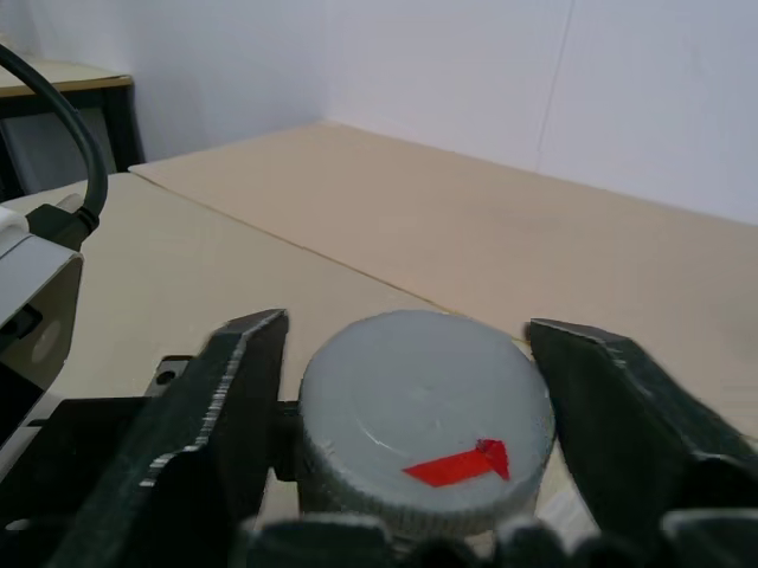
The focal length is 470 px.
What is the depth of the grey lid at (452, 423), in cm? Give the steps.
Actual size: about 4.2 cm
Edges: (303, 423), (553, 423)
Size in pixels = 553 - 303 = 250 px
Depth = focal length * actual size / size in pixels = 470 * 4.2 / 250 = 7.9 cm
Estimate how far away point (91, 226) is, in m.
0.126
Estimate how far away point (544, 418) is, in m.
0.079
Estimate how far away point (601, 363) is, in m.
0.074
